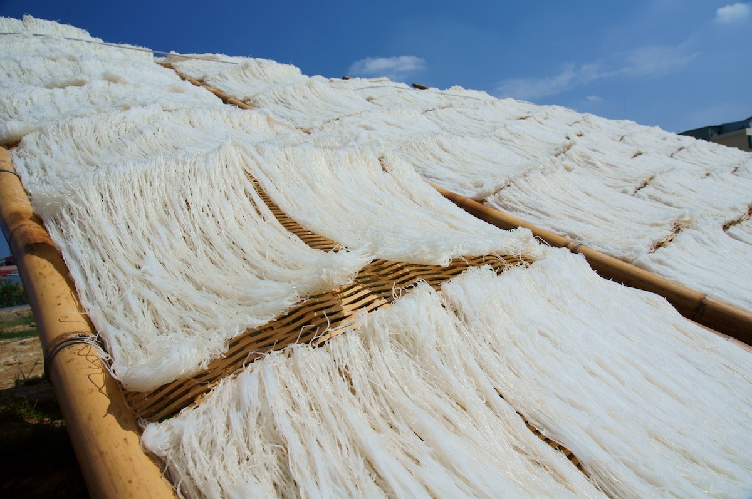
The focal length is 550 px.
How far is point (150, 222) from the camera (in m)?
1.095
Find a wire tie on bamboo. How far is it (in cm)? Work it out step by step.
Pixel: (66, 344)
Endpoints: (44, 355), (91, 334)
Size in the image = √((91 - 44)² + (355 - 334)²) = 51 px
Physical size ≈ 8.0 cm
Depth = focal length · physical size / size in the image = 550 · 8.0 / 51 = 86.3 cm
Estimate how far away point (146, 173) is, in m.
1.160
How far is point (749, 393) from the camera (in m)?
1.000
